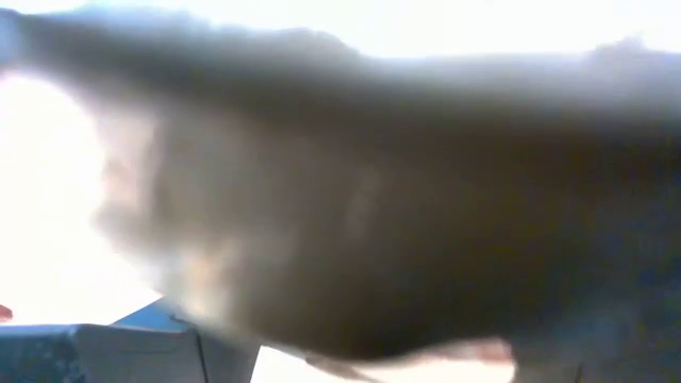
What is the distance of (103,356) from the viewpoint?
3.7 centimetres

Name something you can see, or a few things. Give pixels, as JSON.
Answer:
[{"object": "can", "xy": [351, 202]}]

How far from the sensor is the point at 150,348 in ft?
0.146

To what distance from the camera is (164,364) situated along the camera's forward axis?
47 mm

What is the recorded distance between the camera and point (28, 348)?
1.38 inches
